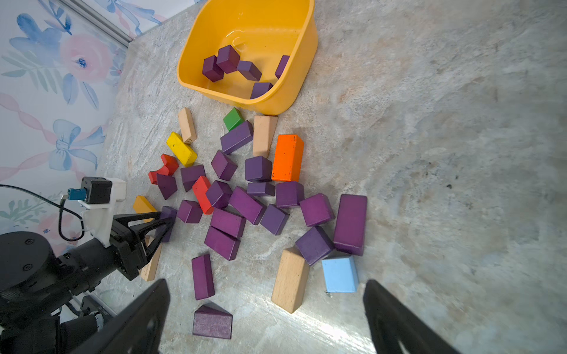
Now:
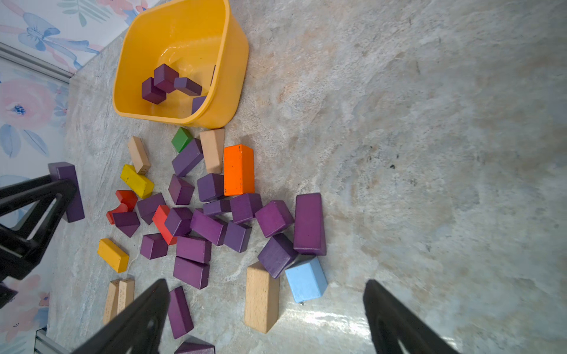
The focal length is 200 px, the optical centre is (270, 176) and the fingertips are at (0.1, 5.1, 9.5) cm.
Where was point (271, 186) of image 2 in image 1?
[316, 180]
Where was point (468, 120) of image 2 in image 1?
[542, 156]
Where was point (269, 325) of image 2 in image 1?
[295, 307]
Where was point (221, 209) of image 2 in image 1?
[266, 191]
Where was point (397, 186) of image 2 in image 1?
[450, 206]
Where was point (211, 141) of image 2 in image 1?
[265, 127]
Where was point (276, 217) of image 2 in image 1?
[321, 209]
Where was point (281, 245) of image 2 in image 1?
[322, 236]
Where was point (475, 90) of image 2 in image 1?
[556, 128]
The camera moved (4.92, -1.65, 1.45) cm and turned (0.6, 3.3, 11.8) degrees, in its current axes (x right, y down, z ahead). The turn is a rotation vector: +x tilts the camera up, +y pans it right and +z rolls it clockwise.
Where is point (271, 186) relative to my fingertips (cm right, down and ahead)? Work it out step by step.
Same point in image 1: (316, 180)
Lens distortion: small
With the camera's turn undone = (316, 180) rotated by (-0.6, -3.3, -11.8) degrees = (304, 174)
Shift in x = 304 - 271 = 33 px
Pixels from centre = 304 - 270 = 34 px
Depth = (focal length * move right - pixels from centre * move ahead) / shift = (200 * 4.92 - 34 * 1.45) / 33 = (984 - 49.3) / 33 = 934.7 / 33 = 28.3 cm
Right of the camera ≈ 0.0 cm
Down from the camera ≈ 1.3 cm
Offset = (right, down, depth) - fingertips = (0.0, 1.3, 28.3) - (0.1, 5.1, 9.5) = (-0.1, -3.8, 18.8) cm
Between the fingers? no
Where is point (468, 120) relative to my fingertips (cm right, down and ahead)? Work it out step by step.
Same point in image 1: (542, 156)
Lens distortion: small
With the camera's turn undone = (542, 156) rotated by (-0.6, -3.3, -11.8) degrees = (502, 109)
Shift in x = 502 - 468 = 34 px
Pixels from centre = 502 - 270 = 232 px
Depth = (focal length * move right - pixels from centre * move ahead) / shift = (200 * 4.92 - 232 * 1.45) / 34 = (984 - 336.4) / 34 = 647.6 / 34 = 19.0 cm
Right of the camera ≈ 18.9 cm
Down from the camera ≈ -5.1 cm
Offset = (right, down, depth) - fingertips = (18.9, -5.1, 19.0) - (0.1, 5.1, 9.5) = (18.8, -10.2, 9.5) cm
Between the fingers? no
